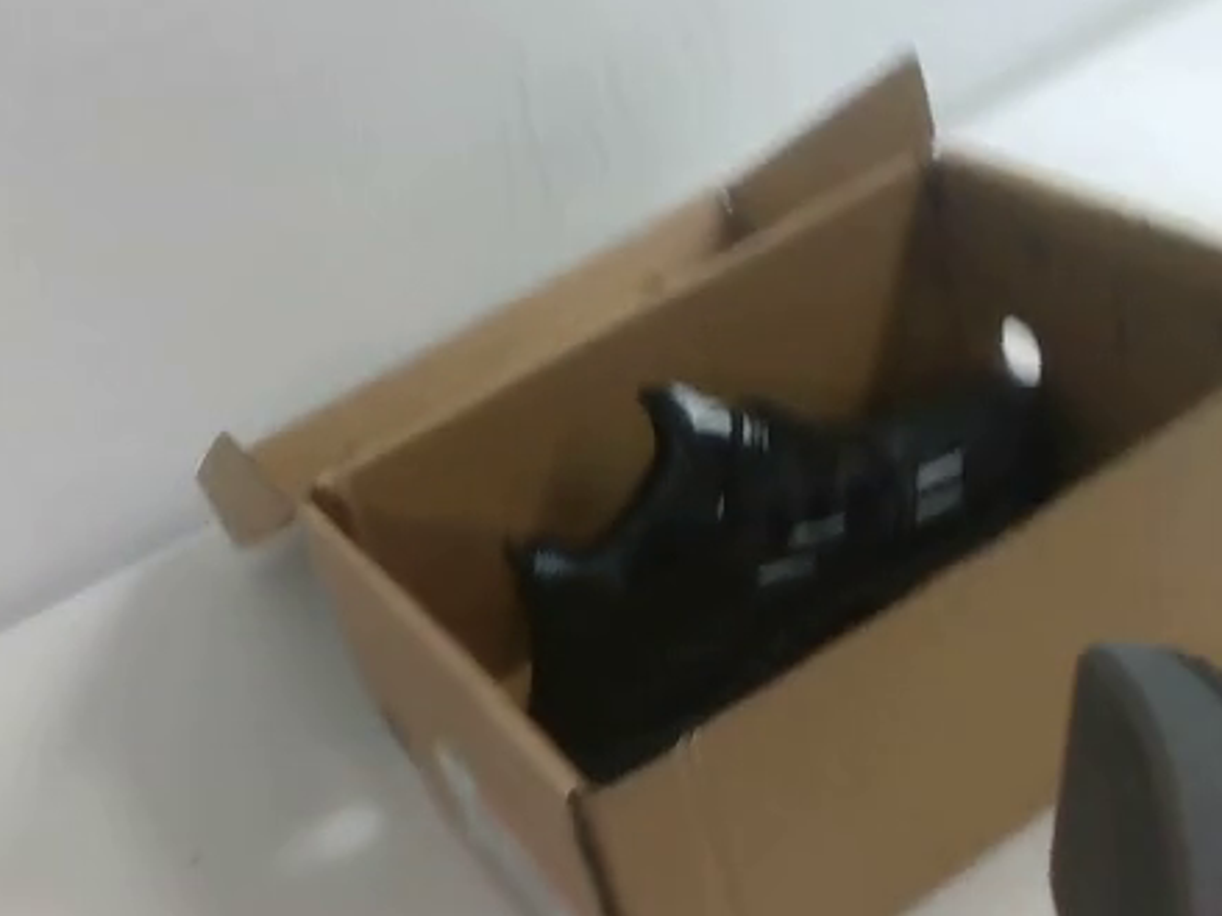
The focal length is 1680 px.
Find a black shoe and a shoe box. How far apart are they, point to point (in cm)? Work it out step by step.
Black shoe: pixel (772, 527), depth ~ 62.3 cm
Shoe box: pixel (878, 263), depth ~ 73.5 cm
Offset across the image ~ 12.4 cm
Depth offset = 73.5 - 62.3 = 11.2 cm
Total distance = sqrt(offset across the image**2 + depth offset**2) = sqrt(12.4**2 + 11.2**2) = 16.7 cm
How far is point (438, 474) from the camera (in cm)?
65.5
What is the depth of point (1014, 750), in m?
0.558
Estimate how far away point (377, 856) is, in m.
0.645
